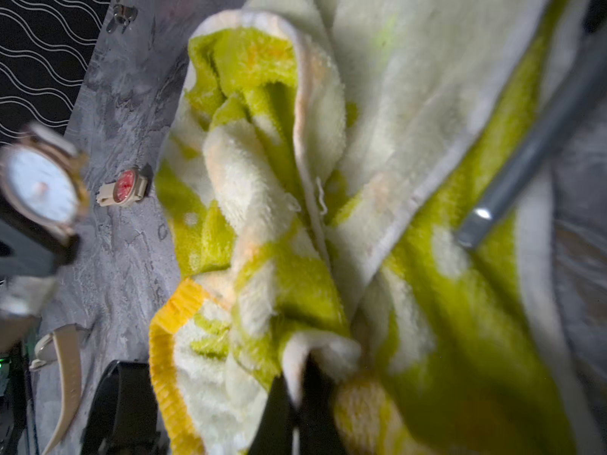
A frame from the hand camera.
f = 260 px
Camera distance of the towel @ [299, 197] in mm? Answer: 94 millimeters
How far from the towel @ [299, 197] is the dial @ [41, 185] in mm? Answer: 98 millimeters
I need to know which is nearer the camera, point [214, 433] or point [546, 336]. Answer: point [546, 336]
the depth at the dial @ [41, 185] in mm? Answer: 94 millimeters
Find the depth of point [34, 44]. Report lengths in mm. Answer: 449 millimeters
